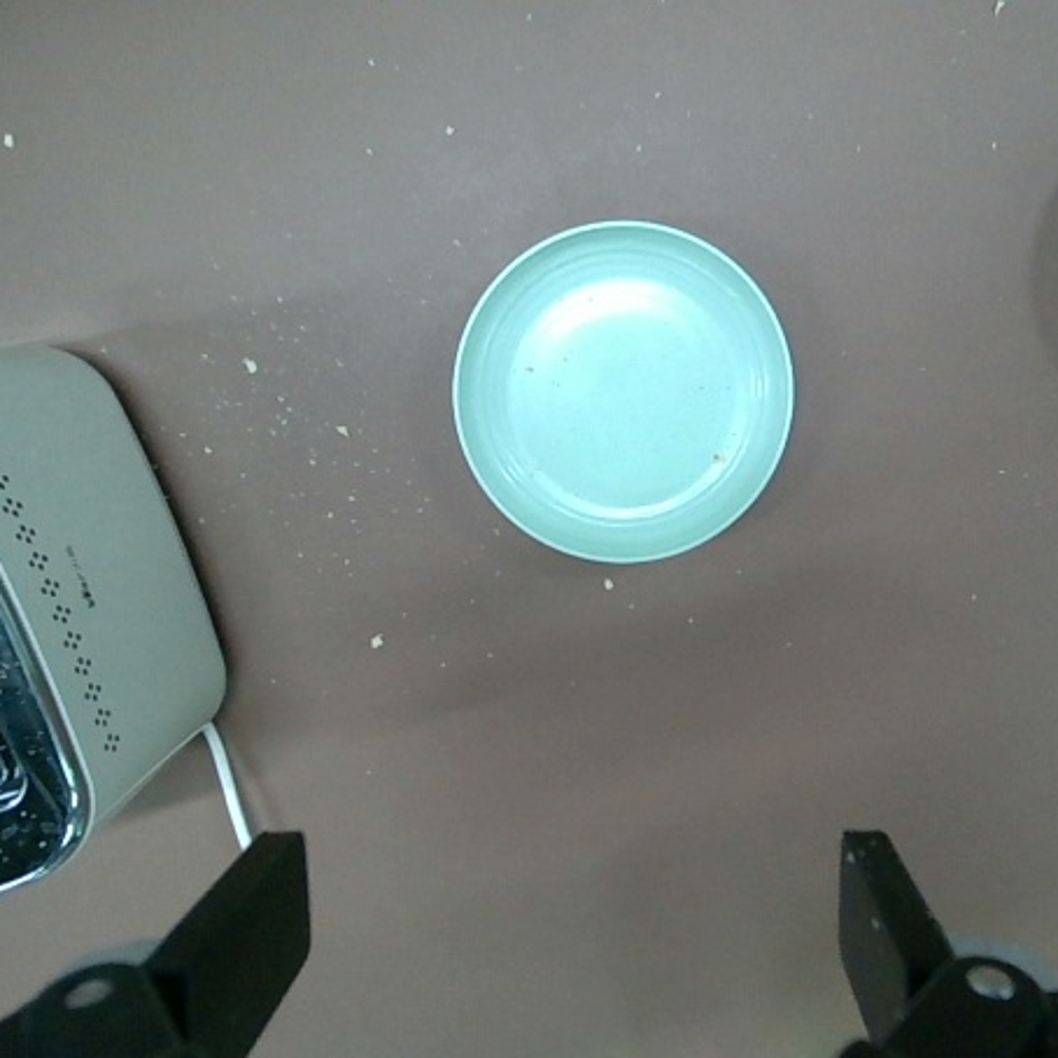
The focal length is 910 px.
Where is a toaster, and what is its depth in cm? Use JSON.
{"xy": [50, 639], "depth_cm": 40.0}
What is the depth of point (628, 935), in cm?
62.1
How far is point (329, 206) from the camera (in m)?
0.520
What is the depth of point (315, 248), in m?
0.524
